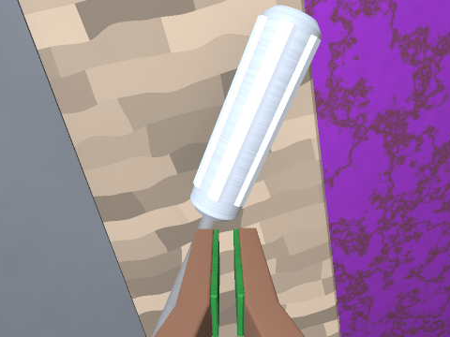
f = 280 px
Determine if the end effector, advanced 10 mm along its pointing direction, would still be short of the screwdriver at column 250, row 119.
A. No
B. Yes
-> B
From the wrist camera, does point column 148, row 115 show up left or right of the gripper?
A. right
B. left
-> B
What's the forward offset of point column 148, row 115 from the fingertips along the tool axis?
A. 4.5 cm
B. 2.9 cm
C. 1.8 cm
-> A
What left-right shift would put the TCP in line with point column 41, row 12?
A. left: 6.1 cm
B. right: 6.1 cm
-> A
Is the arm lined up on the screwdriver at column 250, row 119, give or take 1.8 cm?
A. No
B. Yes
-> A
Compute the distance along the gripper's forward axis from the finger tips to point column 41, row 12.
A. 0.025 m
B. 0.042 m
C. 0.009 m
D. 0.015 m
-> B
